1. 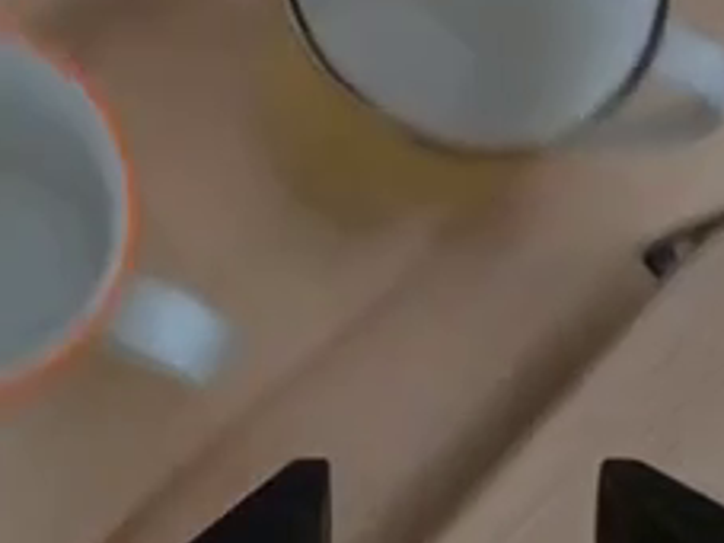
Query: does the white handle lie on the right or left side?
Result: left
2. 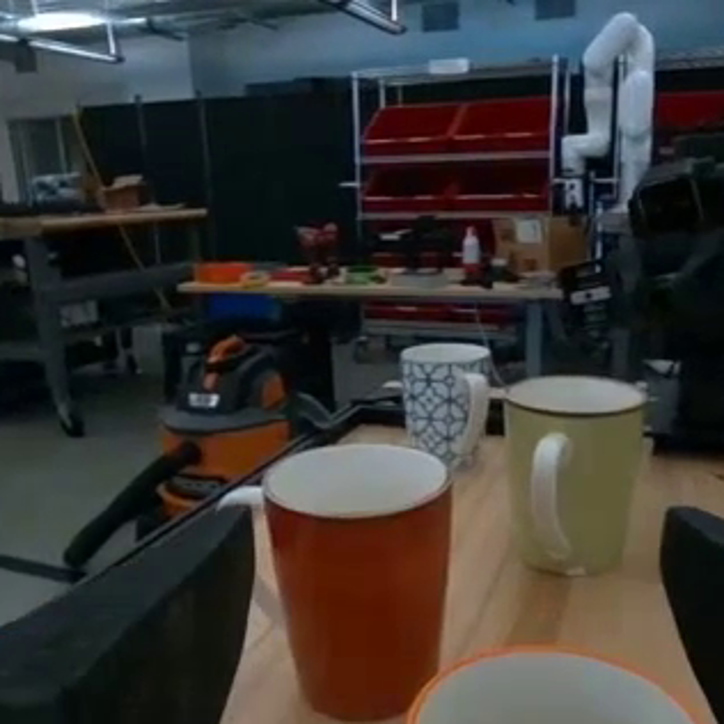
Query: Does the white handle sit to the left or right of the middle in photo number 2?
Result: right
